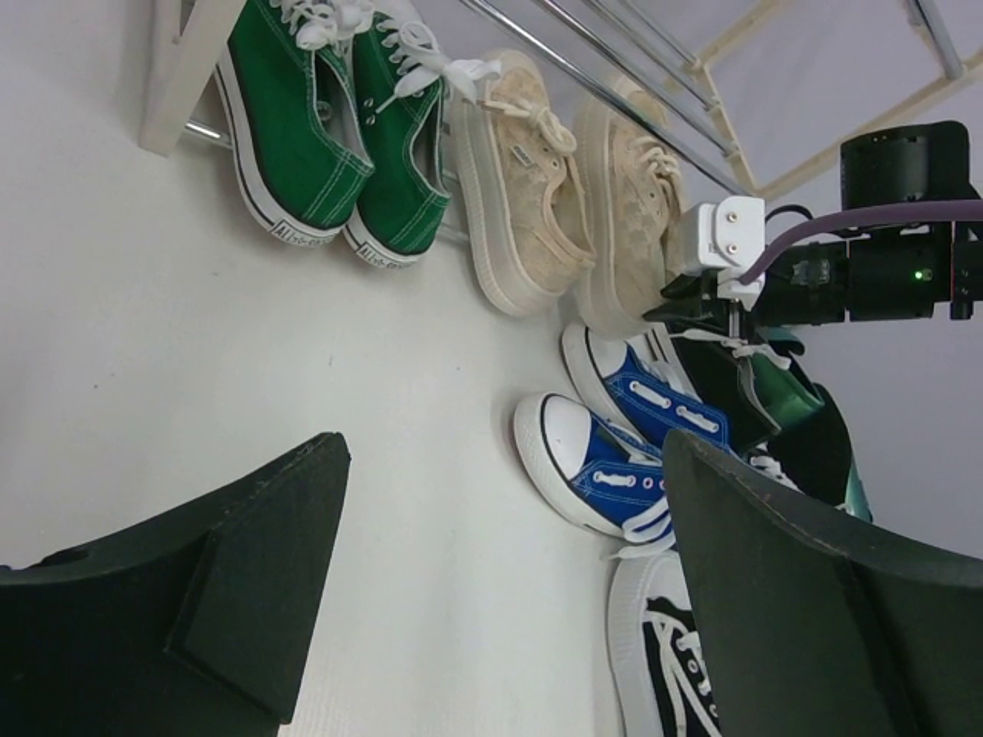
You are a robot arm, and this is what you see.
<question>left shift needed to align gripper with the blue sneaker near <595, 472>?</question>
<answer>Nope.</answer>
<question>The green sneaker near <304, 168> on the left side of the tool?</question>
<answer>Yep.</answer>
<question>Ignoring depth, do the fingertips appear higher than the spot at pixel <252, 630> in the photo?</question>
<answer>Yep.</answer>
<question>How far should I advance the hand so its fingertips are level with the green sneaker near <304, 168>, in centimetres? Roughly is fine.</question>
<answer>22 centimeters.</answer>
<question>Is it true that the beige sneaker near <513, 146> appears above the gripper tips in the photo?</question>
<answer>Yep.</answer>
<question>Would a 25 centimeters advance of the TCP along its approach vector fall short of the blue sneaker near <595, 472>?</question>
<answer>Nope.</answer>
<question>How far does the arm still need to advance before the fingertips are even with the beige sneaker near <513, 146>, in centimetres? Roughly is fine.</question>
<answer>37 centimeters.</answer>
